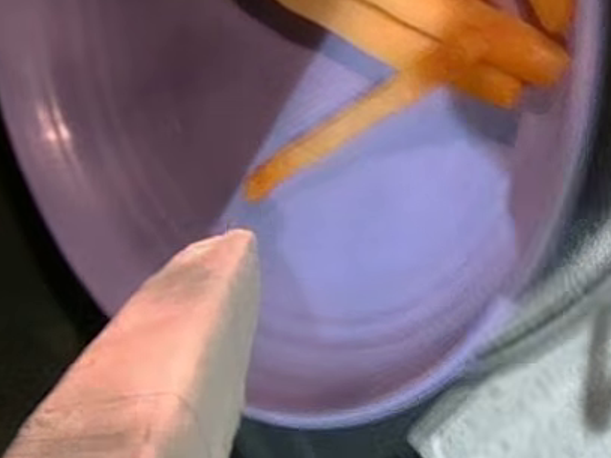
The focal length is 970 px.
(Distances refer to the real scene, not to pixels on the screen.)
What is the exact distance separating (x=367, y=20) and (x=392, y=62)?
11mm

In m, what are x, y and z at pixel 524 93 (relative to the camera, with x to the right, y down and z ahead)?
(0.046, -0.028, 0.202)

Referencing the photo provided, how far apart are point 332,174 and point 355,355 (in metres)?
0.05

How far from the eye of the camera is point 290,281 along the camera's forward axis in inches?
10.51

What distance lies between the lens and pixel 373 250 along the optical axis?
0.809 feet

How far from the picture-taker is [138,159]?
292 millimetres

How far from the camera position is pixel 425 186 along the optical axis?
9.13 inches

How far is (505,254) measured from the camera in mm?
211

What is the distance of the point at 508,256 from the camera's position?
21.0 centimetres

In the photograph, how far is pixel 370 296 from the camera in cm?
24.7

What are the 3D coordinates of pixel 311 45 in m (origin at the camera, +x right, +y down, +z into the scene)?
(0.003, -0.046, 0.253)

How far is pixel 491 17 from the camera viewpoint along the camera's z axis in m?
0.20

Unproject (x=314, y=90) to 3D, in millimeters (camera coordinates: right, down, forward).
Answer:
(4, -35, 255)

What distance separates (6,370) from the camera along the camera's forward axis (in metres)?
0.34
